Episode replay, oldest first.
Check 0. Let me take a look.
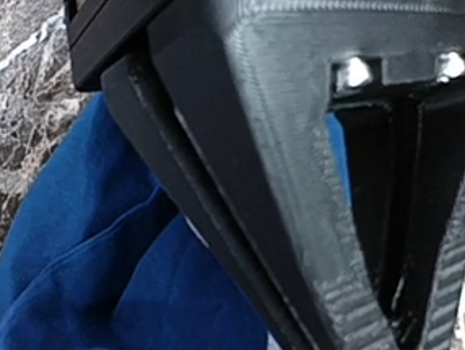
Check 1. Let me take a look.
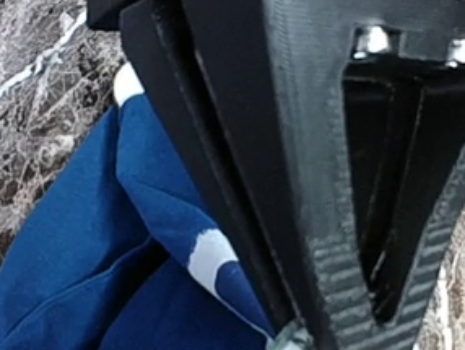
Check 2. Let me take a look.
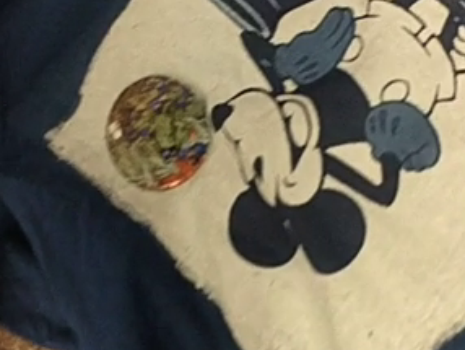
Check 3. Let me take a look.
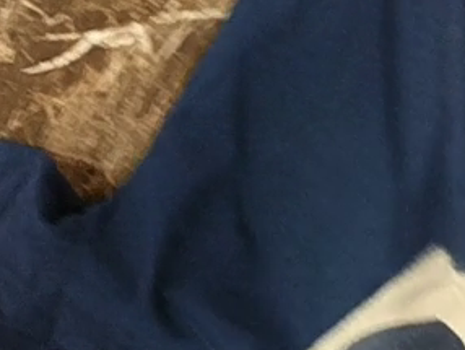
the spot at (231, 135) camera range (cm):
25.5
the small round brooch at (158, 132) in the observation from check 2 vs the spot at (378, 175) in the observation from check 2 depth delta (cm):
3.9
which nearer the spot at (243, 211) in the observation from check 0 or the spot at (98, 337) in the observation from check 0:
spot at (243, 211) in the observation from check 0
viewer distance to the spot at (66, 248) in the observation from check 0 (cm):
24.2
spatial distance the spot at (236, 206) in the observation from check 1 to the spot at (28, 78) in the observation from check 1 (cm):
23.4
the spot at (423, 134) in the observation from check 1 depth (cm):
9.9
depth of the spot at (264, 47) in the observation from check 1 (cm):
6.7
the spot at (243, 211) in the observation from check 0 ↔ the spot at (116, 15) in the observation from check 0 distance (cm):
3.7
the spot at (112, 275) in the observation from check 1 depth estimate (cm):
24.0
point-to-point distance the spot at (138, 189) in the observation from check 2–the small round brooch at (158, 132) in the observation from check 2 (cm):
2.4
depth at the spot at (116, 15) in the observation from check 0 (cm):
8.5
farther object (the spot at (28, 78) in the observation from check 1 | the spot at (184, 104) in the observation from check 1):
spot at (28, 78) in the observation from check 1
